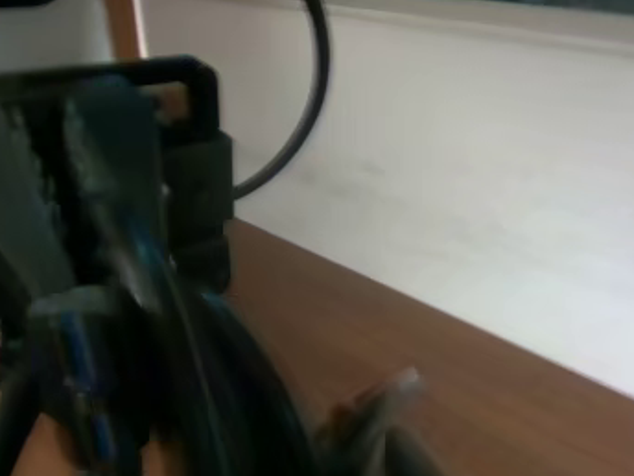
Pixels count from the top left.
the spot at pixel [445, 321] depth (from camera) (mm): 795
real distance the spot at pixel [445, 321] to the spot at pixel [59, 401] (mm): 742
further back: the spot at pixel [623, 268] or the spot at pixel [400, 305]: spot at pixel [400, 305]
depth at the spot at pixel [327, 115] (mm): 826
